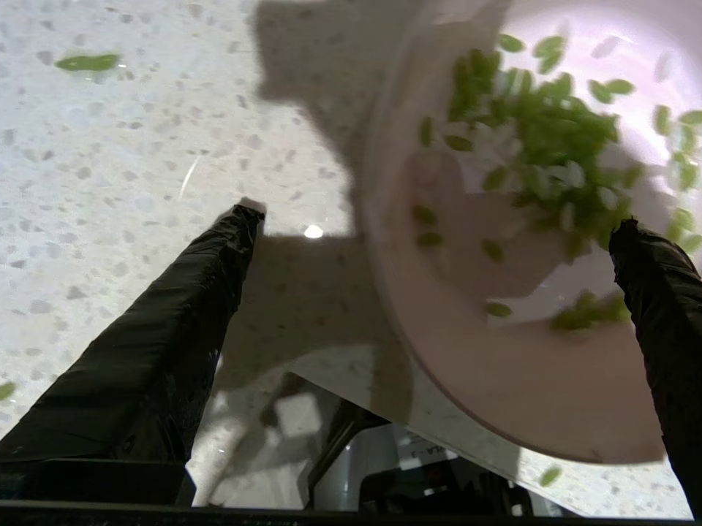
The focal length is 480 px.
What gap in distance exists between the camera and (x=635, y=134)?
0.484 feet

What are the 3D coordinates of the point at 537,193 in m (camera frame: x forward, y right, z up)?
(0.149, 0.061, 0.022)

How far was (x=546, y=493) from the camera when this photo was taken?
0.169m

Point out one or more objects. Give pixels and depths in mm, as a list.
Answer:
- bowl (498, 380): 131 mm

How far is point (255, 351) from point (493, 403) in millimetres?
77

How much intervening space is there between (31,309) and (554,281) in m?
0.164

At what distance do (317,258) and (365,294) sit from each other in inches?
0.76

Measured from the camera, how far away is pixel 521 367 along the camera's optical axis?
13.8 centimetres

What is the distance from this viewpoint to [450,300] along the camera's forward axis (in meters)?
0.148

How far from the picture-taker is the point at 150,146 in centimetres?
14.4

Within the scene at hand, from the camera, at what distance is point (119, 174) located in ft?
0.473

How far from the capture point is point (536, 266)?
15.2 centimetres

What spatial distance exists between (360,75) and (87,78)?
0.079 metres

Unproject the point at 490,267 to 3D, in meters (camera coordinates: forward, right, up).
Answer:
(0.152, 0.046, -0.002)

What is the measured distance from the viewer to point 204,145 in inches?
5.74
